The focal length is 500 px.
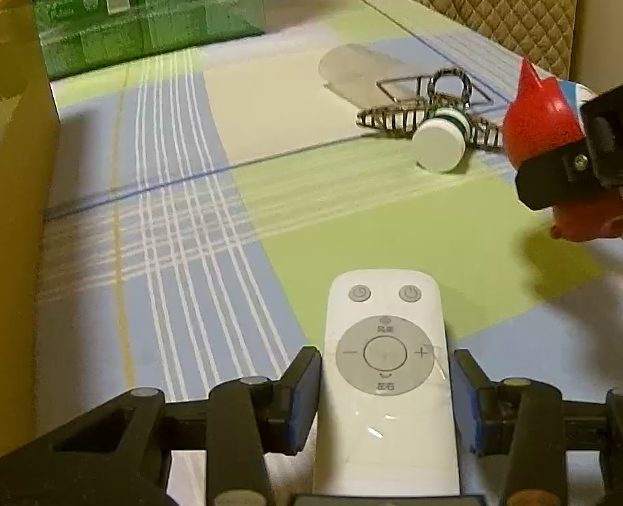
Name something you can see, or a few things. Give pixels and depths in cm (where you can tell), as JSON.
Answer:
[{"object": "wire clip", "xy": [393, 121]}, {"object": "white remote", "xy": [385, 312], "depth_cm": 16.5}, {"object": "small white-capped green bottle", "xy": [442, 141], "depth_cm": 28.2}, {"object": "clear cup", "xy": [353, 70]}, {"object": "figurine", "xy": [538, 121], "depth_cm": 16.5}]

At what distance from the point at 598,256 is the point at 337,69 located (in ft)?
0.80

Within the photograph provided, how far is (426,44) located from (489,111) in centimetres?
15.4

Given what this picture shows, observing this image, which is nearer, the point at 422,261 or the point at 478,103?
the point at 422,261

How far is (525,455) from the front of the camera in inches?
2.74

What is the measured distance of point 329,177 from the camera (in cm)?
29.8

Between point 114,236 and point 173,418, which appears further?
point 114,236

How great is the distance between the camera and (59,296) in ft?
0.78

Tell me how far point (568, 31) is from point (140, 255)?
2.855 feet

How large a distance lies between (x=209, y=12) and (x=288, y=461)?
45.3cm

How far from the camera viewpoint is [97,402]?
0.19 metres

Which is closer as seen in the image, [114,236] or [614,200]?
[614,200]

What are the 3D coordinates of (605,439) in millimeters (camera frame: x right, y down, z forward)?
(56, 37, 81)

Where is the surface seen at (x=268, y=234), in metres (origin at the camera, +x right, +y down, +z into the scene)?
(-0.022, -0.010, 0.262)

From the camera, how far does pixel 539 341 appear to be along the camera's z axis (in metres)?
0.20

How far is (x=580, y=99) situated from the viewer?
0.524ft

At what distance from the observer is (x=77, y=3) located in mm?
417

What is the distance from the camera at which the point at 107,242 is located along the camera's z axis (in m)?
0.27
